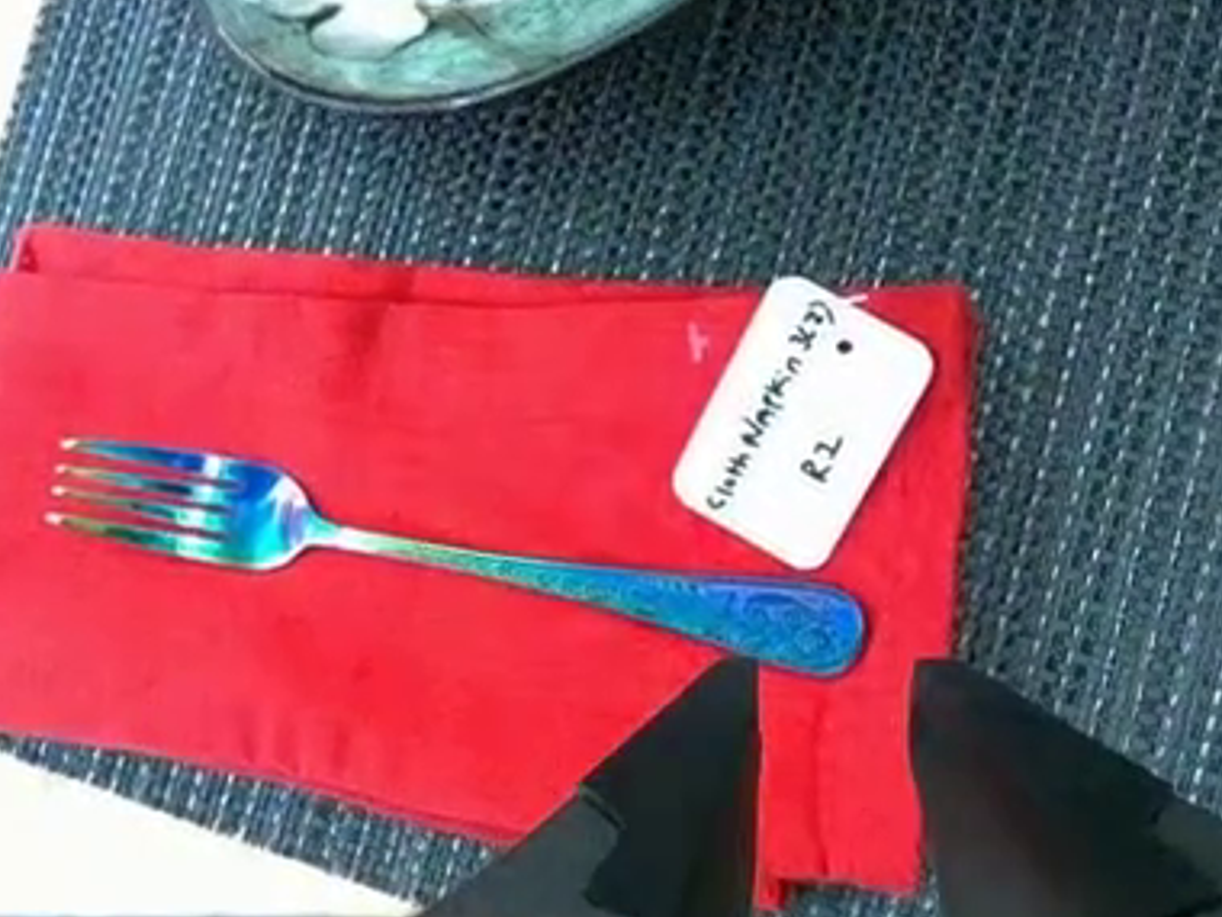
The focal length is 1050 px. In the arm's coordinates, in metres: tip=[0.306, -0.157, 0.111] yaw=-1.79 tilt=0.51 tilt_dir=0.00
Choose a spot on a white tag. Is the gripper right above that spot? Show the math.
White tag: at (831, 371)
Going straight down, the gripper lands at: (854, 693)
Offset right in the image ≈ -0.004 m
Offset up in the image ≈ 0.062 m
Image right, in the arm's axes = (cos(yaw), sin(yaw)) = (cos(-1.79), sin(-1.79)) = (-0.217, -0.976)
Image up, in the arm's axes = (-sin(yaw), cos(yaw)) = (0.976, -0.217)
Move = offset right * image right + offset up * image up = -0.004 * (-0.217, -0.976) + 0.062 * (0.976, -0.217) = (0.061, -0.010) m
Target = tip + move = (0.306, -0.157) + (0.061, -0.010) = (0.367, -0.167) m
Distance to move = sqrt(0.061^2 + (-0.010)^2) = 0.062 m
Lined up (within 0.02 m)? 0.062 >= 0.02, so no
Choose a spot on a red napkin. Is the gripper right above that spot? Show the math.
Red napkin: at (471, 400)
Going straight down, the gripper lands at: (854, 693)
Offset right in the image ≈ -0.080 m
Offset up in the image ≈ 0.062 m
Image right, in the arm's axes = (cos(yaw), sin(yaw)) = (cos(-1.79), sin(-1.79)) = (-0.217, -0.976)
Image up, in the arm's axes = (-sin(yaw), cos(yaw)) = (0.976, -0.217)
Move = offset right * image right + offset up * image up = -0.080 * (-0.217, -0.976) + 0.062 * (0.976, -0.217) = (0.078, 0.065) m
Target = tip + move = (0.306, -0.157) + (0.078, 0.065) = (0.384, -0.092) m
Distance to move = sqrt(0.078^2 + 0.065^2) = 0.102 m
Lined up (within 0.02 m)? 0.102 >= 0.02, so no
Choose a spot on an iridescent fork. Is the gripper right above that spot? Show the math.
Iridescent fork: at (213, 509)
Going straight down, the gripper lands at: (854, 693)
Offset right in the image ≈ -0.141 m
Offset up in the image ≈ 0.040 m
Image right, in the arm's axes = (cos(yaw), sin(yaw)) = (cos(-1.79), sin(-1.79)) = (-0.217, -0.976)
Image up, in the arm's axes = (-sin(yaw), cos(yaw)) = (0.976, -0.217)
Move = offset right * image right + offset up * image up = -0.141 * (-0.217, -0.976) + 0.040 * (0.976, -0.217) = (0.070, 0.129) m
Target = tip + move = (0.306, -0.157) + (0.070, 0.129) = (0.376, -0.028) m
Distance to move = sqrt(0.070^2 + 0.129^2) = 0.147 m
Lined up (within 0.02 m)? 0.147 >= 0.02, so no
